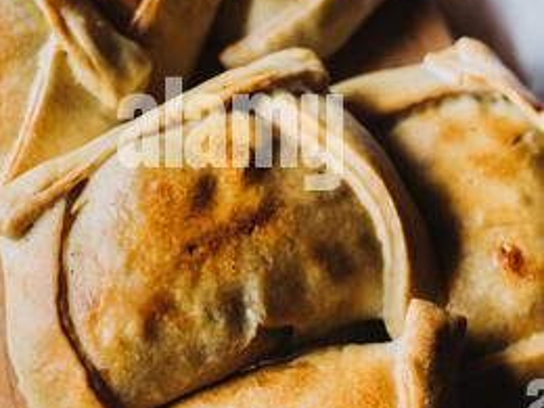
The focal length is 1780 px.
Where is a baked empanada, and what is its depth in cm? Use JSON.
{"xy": [197, 247], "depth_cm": 58.0}
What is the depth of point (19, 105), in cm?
64.4
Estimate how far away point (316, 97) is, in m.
0.614
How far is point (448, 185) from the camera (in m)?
0.630
